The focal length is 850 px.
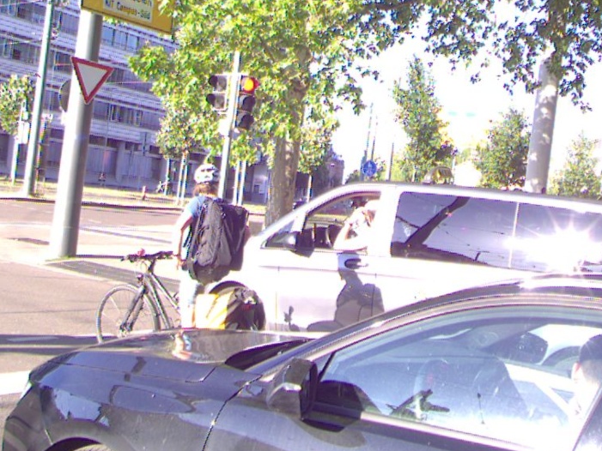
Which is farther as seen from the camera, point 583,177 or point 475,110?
point 583,177

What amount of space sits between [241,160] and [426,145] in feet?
67.9

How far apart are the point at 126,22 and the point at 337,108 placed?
4406mm

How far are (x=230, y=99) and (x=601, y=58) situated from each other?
1143 cm

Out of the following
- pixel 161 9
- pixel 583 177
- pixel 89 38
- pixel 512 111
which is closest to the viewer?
pixel 161 9

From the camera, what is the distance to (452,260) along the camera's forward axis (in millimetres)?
6994

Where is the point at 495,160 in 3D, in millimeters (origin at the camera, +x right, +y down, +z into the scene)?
(10353, -3293, 44275)

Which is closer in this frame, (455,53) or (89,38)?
(455,53)

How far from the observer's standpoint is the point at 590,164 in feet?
174

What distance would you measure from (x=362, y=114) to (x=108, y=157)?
66354 mm

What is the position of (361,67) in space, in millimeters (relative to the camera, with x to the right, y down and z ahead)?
(1177, -2877, 15884)

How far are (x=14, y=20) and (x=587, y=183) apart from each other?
46094 millimetres

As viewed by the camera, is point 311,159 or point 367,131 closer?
point 311,159

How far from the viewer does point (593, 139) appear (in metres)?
52.5

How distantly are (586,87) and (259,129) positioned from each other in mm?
9802

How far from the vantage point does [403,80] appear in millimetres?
37941

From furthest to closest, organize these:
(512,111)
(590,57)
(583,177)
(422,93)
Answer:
(583,177), (512,111), (422,93), (590,57)

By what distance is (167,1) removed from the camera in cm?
1485

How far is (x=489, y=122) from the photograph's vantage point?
48087 millimetres

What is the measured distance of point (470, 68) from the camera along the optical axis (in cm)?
1775

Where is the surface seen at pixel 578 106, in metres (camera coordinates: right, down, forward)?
(7.18, -2.96, 21.51)

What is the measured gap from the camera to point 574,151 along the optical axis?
53.0m

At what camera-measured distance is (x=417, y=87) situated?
38.1m
